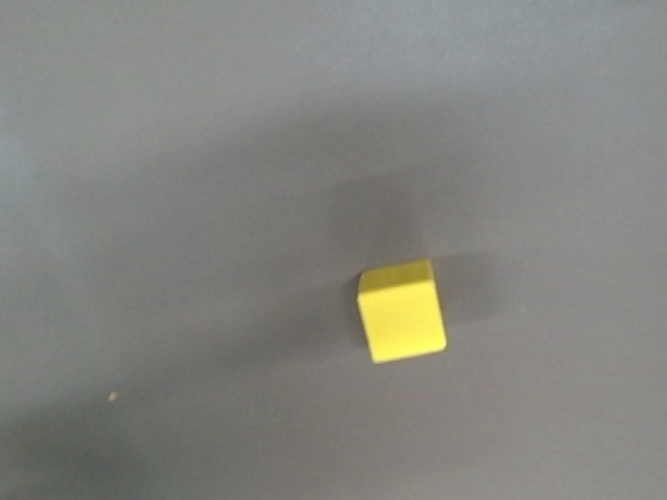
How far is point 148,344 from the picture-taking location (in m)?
0.479

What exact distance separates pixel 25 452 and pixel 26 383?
0.206 feet

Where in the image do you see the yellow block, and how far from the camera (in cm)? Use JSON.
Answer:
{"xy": [403, 312], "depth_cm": 40.2}

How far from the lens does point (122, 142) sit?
1.437 feet

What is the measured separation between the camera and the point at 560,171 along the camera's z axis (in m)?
0.412

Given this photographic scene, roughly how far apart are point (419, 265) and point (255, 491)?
0.236m

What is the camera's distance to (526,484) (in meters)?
0.482

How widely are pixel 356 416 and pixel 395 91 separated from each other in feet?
0.792

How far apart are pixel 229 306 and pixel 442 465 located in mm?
208

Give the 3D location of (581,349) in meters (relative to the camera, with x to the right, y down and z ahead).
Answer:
(0.185, 0.074, 0.446)

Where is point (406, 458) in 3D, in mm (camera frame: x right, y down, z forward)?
(58, 166, 486)

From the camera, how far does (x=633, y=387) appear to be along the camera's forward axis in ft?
1.475

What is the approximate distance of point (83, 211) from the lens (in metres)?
0.454

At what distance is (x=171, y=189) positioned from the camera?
0.444 meters

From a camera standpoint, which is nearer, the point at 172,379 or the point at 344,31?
the point at 344,31

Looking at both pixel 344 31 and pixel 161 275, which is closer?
pixel 344 31

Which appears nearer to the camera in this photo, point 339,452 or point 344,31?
point 344,31

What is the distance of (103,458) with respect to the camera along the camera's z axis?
0.512 metres
